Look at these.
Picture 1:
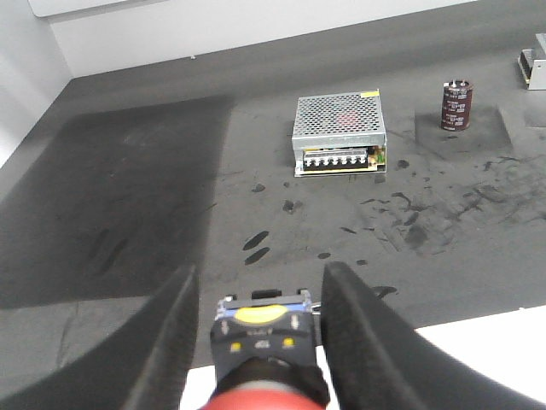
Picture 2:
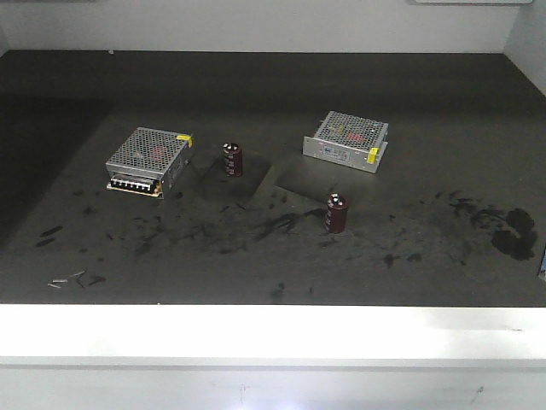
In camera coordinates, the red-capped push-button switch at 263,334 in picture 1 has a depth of 10.3cm.
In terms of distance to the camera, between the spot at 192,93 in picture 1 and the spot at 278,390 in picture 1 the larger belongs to the spot at 192,93 in picture 1.
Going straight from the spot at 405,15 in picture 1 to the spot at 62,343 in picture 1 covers 85.8cm.
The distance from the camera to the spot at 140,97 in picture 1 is 74.9cm.
